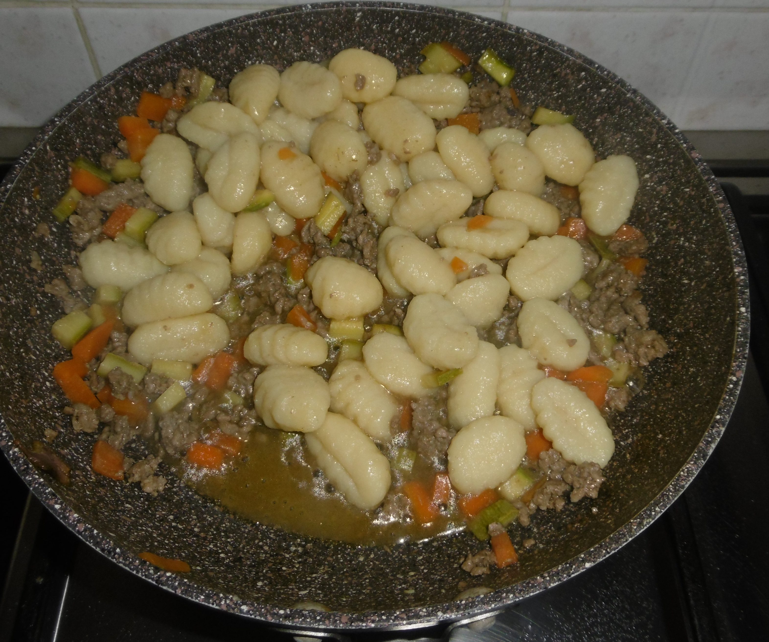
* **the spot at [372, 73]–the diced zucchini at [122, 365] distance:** 14.3 centimetres
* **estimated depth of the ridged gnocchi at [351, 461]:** 31.0 centimetres
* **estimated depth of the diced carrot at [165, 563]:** 29.4 centimetres
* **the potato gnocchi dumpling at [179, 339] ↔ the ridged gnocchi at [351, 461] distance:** 7.6 centimetres
